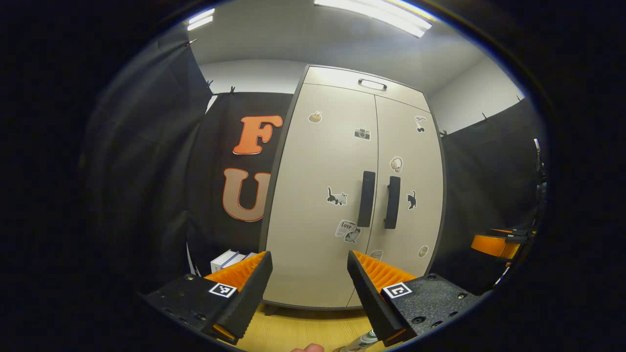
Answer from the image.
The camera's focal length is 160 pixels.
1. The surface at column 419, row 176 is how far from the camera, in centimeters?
37.6cm
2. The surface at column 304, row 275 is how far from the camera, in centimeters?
32.1cm
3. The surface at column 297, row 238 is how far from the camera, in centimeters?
34.0cm
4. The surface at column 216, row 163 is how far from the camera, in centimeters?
80.6cm
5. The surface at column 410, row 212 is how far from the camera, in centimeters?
35.5cm
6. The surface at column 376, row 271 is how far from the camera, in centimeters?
9.5cm
